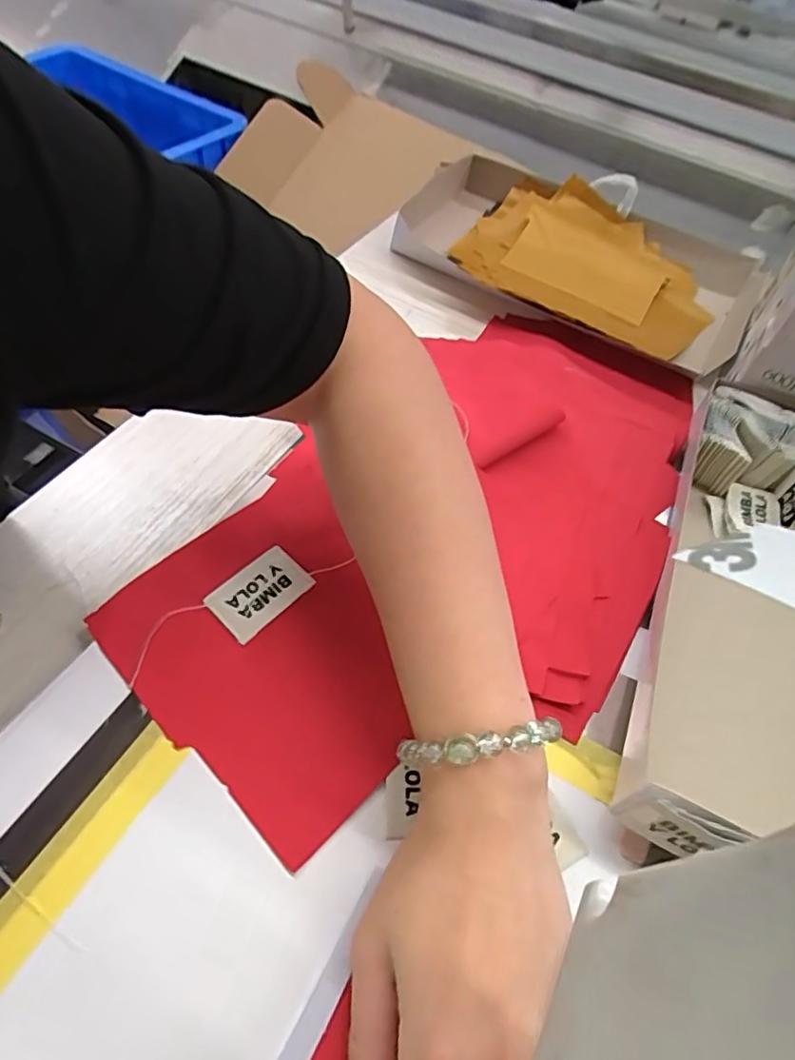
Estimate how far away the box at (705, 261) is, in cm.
55.2
